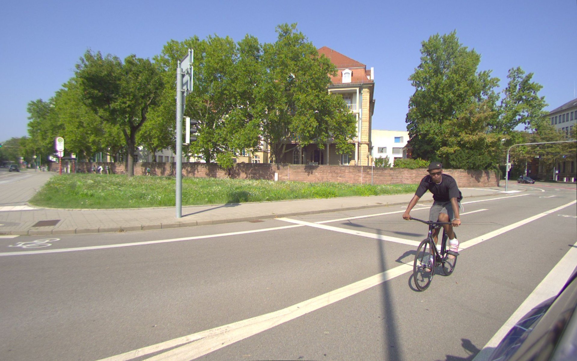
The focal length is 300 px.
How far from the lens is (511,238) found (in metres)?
7.32

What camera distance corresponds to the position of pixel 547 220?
10509 mm

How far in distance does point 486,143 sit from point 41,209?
4491 cm

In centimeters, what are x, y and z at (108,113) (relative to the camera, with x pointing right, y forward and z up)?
(-1351, 2287, 468)

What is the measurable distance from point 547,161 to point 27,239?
346ft

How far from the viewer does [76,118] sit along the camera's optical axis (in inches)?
1875

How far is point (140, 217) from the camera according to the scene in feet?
30.3

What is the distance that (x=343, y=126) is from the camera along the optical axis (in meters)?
37.1

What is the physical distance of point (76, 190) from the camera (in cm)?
1414

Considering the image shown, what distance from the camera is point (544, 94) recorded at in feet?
123

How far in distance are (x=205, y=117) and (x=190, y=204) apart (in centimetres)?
3276

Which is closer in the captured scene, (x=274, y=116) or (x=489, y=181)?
(x=274, y=116)

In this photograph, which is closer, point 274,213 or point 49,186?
point 274,213

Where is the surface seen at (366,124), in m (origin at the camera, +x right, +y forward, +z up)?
(13.23, 48.26, 8.11)

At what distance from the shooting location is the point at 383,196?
738 inches

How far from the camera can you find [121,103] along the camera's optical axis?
22.3 metres

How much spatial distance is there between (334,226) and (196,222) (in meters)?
4.19

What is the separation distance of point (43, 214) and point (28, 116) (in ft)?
198

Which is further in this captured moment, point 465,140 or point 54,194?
point 465,140

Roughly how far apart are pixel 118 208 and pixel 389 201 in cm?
1288

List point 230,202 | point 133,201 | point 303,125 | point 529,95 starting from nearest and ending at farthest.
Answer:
point 133,201 < point 230,202 < point 303,125 < point 529,95

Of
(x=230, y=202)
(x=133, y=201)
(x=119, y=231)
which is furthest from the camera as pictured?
(x=230, y=202)

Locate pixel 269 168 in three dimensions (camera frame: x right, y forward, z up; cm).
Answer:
(-201, 3934, 116)
